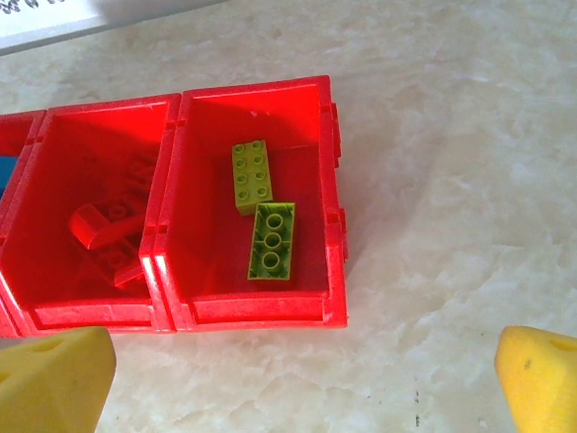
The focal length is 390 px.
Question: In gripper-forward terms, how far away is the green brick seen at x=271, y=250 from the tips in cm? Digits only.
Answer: 18.4

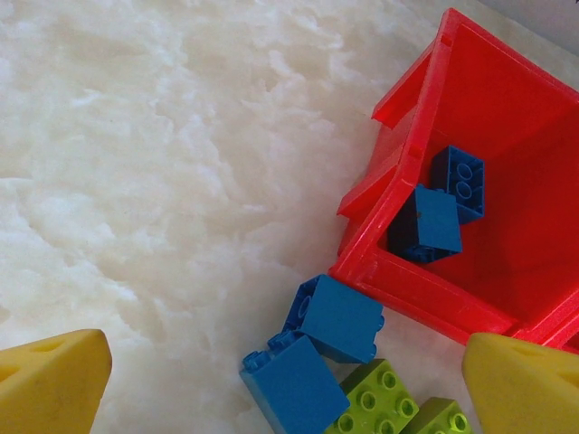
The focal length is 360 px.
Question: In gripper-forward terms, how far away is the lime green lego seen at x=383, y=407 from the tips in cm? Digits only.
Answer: 5.1

